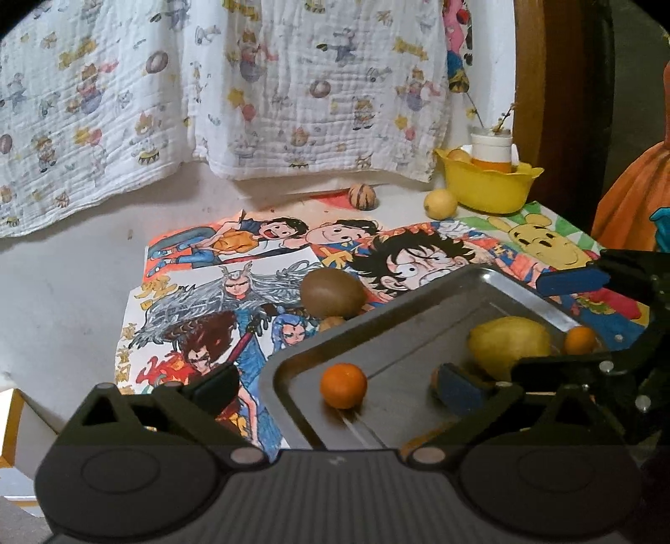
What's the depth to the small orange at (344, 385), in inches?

about 8.1 in

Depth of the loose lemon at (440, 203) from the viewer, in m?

about 0.496 m

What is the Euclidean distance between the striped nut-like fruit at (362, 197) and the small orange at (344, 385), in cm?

about 40.8 cm

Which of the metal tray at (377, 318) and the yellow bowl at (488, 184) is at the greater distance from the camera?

the yellow bowl

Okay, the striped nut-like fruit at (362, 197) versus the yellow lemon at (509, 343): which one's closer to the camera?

the yellow lemon

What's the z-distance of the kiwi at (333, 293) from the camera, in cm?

about 29.1 cm

